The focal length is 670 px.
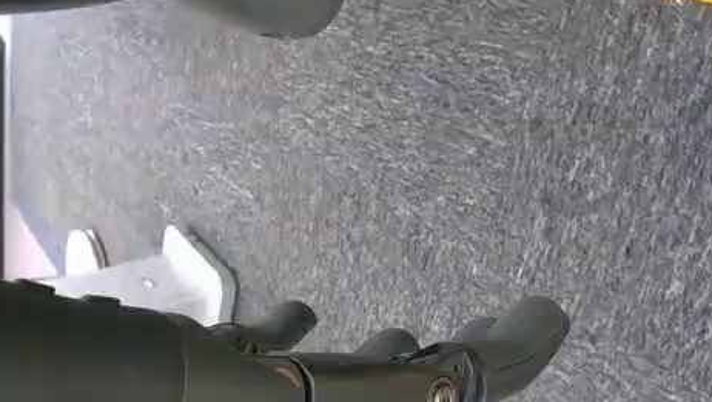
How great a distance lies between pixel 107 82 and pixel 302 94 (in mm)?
993

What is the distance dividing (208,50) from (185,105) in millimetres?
156

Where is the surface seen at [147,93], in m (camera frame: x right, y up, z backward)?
(-0.484, 0.247, -1.598)

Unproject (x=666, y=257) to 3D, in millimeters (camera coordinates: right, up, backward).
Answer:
(280, -51, -589)

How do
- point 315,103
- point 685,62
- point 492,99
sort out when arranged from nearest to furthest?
point 685,62, point 492,99, point 315,103

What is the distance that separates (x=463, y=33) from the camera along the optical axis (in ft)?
2.580

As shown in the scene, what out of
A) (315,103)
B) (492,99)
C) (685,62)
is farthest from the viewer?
(315,103)

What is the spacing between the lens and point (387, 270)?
910mm

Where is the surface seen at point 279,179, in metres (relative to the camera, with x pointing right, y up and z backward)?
(-0.126, 0.034, -1.131)

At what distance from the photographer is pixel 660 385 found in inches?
23.31

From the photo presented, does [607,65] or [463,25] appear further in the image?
[463,25]

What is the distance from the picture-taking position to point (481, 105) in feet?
2.514

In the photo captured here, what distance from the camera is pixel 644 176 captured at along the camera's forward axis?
1.994ft

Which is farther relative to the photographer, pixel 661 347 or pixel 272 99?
pixel 272 99

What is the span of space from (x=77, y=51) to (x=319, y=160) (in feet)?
4.416

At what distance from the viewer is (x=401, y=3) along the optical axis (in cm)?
87.0

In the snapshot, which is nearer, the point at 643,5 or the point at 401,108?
the point at 643,5

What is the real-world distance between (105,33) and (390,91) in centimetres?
121.7

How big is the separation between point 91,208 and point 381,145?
1.407 meters

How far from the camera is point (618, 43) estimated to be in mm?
628

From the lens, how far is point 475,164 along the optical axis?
0.777 metres

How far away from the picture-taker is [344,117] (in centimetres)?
97.6

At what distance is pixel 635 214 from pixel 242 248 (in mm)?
791
